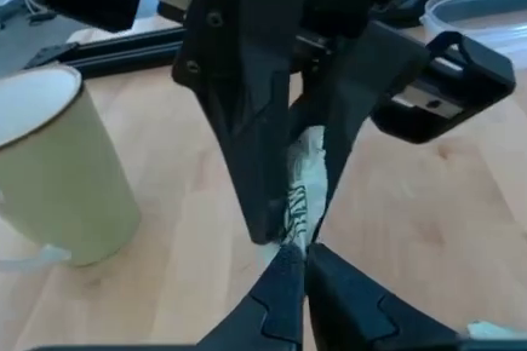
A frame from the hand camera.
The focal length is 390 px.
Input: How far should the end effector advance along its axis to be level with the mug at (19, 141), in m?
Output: around 0.107 meters
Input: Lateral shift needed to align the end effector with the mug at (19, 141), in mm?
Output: left: 141 millimeters
